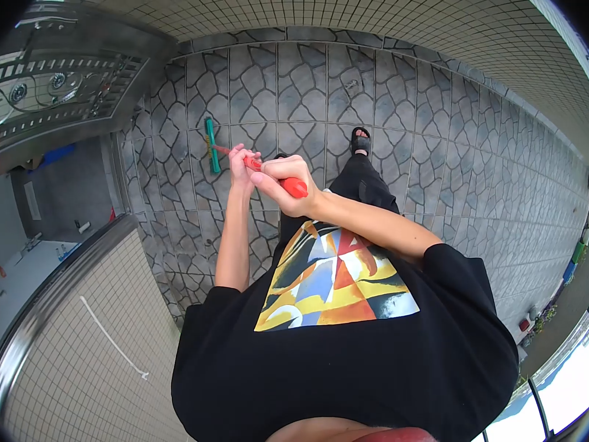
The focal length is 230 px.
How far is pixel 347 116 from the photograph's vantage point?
1.27m

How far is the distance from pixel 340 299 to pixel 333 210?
0.459 feet

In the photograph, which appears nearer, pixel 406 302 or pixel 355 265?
pixel 406 302

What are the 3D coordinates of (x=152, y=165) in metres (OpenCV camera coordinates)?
(-1.022, -0.417, 1.378)

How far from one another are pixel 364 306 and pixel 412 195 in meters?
1.50

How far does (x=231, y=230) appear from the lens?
1.580 feet

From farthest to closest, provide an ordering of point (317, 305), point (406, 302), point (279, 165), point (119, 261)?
point (119, 261)
point (279, 165)
point (317, 305)
point (406, 302)

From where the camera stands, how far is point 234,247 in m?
0.47

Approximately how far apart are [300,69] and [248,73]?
31.1 cm

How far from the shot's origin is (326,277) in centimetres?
28.9

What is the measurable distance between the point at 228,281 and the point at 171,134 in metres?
1.30

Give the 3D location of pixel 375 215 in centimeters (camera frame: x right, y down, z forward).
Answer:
(12.8, -1.0, 34.5)

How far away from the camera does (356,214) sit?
340mm

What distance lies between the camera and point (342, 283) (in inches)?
11.05

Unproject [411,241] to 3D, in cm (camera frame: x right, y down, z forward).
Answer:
(19.0, 3.1, 33.1)

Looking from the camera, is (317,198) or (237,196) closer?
(317,198)

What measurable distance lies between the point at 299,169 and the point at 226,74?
1264mm

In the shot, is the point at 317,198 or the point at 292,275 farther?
the point at 317,198

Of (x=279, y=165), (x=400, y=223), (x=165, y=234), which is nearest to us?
(x=279, y=165)

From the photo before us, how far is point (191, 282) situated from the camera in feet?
6.03

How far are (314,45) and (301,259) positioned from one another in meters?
1.33

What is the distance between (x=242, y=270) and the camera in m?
0.46

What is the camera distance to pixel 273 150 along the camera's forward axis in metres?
1.37
